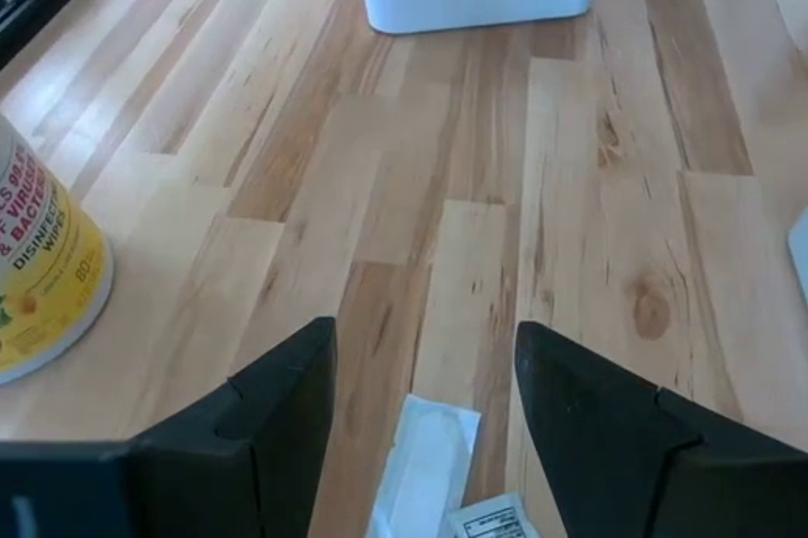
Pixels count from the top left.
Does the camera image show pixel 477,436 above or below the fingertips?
Below.
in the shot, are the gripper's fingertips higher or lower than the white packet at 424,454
Higher.
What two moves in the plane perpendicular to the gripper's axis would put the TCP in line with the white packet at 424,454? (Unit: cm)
0.5 centimetres right, then 9.6 centimetres down.
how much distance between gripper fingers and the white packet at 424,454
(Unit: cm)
12.5 centimetres.
